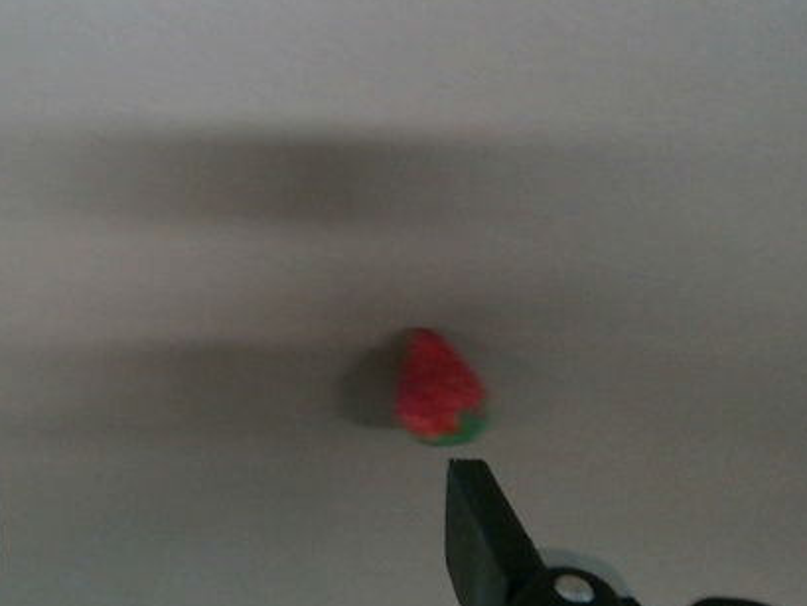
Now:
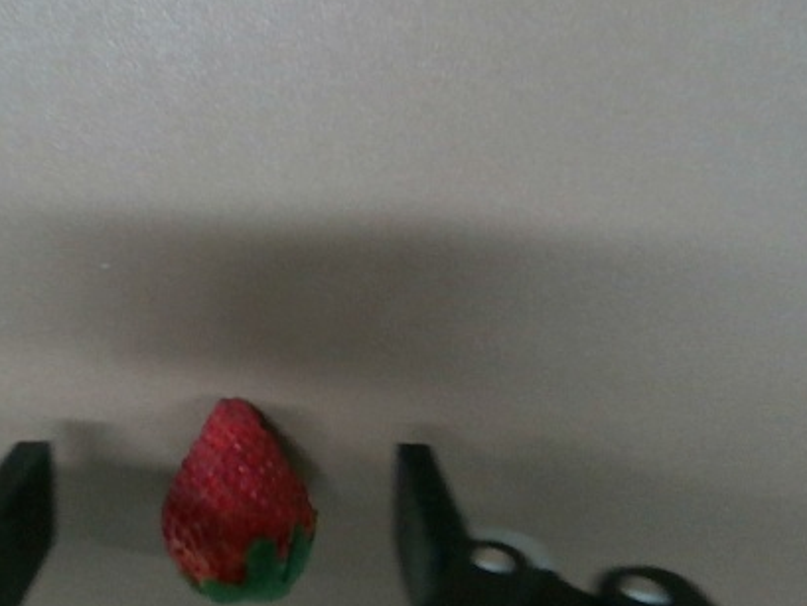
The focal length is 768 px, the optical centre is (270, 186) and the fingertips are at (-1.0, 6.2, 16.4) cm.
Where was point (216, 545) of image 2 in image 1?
[437, 415]
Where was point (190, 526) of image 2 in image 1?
[418, 405]
